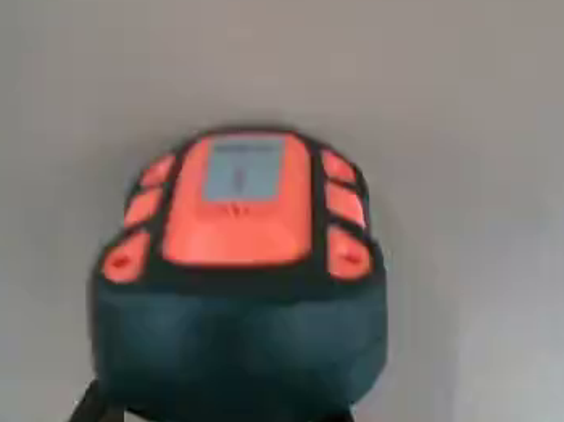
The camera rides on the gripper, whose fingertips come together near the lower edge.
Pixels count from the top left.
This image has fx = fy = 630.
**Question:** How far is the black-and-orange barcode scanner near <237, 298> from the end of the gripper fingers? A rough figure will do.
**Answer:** Around 4 cm, I'd say.

